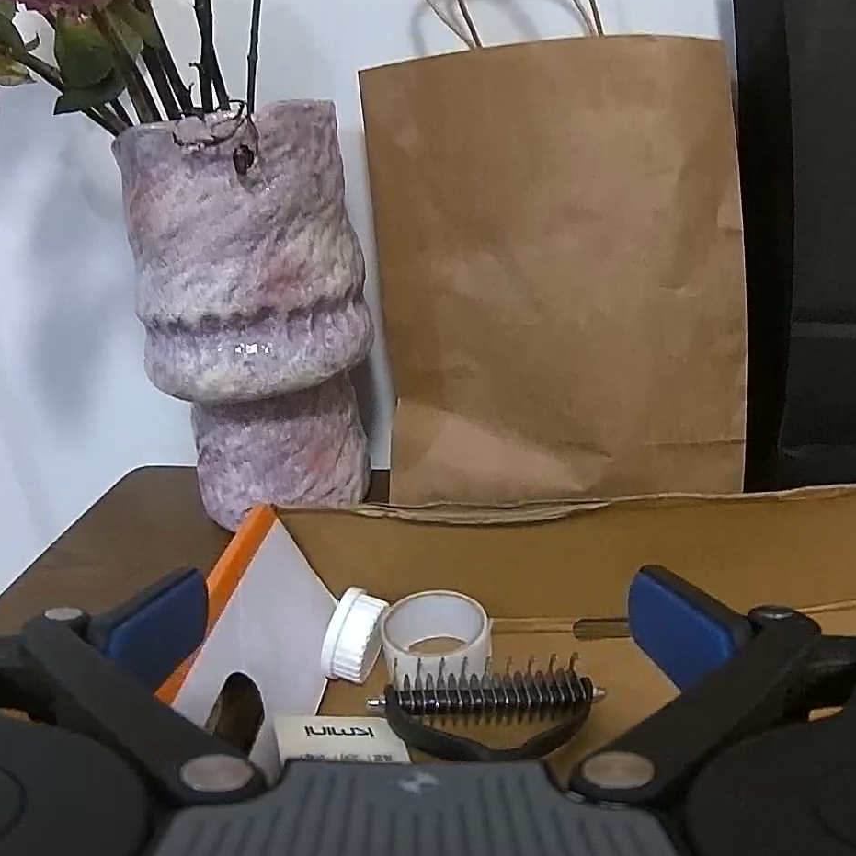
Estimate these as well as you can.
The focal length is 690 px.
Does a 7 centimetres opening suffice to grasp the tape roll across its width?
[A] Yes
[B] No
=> A
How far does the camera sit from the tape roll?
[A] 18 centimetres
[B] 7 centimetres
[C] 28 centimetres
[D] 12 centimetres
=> C
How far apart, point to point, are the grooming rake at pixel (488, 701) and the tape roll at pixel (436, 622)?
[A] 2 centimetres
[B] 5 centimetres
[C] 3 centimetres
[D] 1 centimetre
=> B
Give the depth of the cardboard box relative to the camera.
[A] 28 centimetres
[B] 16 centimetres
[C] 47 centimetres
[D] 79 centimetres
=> A
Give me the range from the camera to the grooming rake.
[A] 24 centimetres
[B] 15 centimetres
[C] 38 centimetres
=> A
